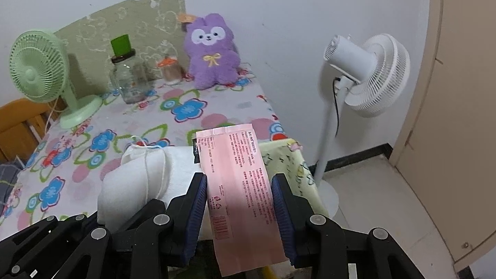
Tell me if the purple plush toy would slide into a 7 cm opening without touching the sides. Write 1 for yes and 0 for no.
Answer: 0
